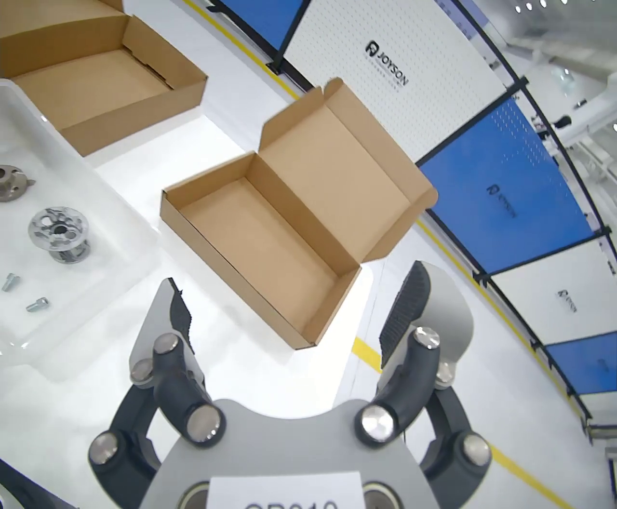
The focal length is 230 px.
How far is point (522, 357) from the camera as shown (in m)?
2.03

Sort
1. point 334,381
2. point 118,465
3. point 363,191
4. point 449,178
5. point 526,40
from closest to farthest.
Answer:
point 118,465, point 334,381, point 363,191, point 526,40, point 449,178

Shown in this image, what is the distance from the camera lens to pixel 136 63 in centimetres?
43.5

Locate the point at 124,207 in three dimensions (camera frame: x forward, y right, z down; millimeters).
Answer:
(264, -208, -55)

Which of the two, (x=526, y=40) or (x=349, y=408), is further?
(x=526, y=40)

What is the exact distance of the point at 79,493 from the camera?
0.21 metres

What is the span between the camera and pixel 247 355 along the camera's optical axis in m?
0.35

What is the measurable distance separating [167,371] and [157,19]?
2.04 metres

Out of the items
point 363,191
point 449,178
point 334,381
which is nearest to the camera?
point 334,381

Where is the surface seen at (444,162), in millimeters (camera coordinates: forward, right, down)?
(1761, 1123, -720)

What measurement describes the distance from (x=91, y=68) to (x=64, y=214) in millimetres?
343

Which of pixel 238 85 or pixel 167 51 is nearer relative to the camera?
pixel 167 51

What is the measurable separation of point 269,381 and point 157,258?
0.809 feet

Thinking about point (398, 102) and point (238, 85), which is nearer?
point (238, 85)

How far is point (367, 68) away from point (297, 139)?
5.174 ft

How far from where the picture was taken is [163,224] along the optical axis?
0.36 meters

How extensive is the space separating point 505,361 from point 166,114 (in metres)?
2.68

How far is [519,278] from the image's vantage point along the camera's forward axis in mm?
2076

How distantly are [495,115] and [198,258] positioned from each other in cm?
207.4

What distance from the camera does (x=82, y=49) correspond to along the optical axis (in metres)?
0.38

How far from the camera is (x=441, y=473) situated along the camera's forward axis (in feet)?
0.19

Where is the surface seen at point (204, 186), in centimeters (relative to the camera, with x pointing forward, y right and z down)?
(38.0, -16.2, -11.1)

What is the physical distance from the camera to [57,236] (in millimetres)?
238
